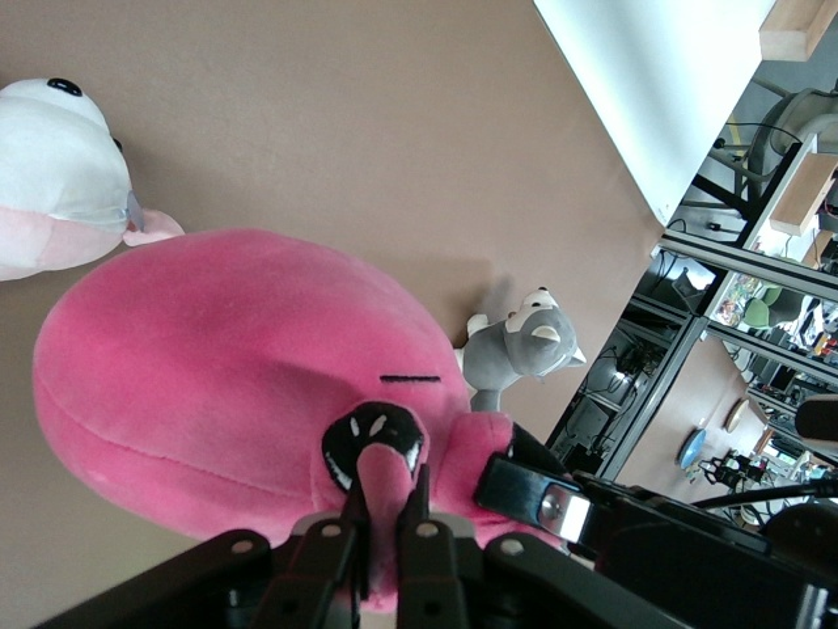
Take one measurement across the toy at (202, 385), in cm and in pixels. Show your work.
Physical size ≈ 15.4 cm
Edges: (33, 383), (465, 389)
Apparent size = √((465 − 33)² + (389 − 383)²) = 432 px
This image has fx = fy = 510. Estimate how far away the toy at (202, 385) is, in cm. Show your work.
Depth = focal length × physical size ÷ apparent size = 510 × 15.4 ÷ 432 = 18.2 cm
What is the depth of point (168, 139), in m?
0.440
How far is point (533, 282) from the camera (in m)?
0.897
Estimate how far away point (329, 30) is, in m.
0.493
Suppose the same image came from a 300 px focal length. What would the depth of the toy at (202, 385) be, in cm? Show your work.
Depth = focal length × physical size ÷ apparent size = 300 × 15.4 ÷ 432 = 10.7 cm
